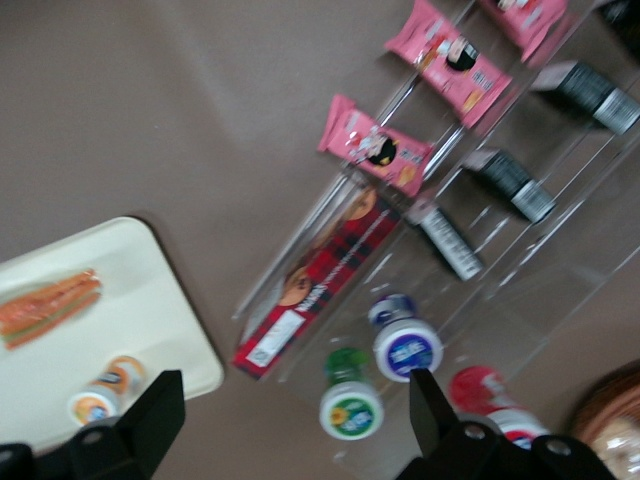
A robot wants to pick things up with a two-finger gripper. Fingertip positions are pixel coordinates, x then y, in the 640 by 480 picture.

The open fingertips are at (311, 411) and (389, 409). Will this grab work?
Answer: Yes

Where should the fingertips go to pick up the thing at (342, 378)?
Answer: [[310, 398], [390, 392]]

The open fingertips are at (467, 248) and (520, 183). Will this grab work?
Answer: No

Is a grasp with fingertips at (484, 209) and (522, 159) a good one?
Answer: Yes

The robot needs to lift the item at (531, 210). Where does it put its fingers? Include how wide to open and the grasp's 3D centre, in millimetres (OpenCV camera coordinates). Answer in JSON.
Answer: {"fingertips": [[482, 206], [524, 163]], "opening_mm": 53, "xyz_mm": [166, -51, 356]}

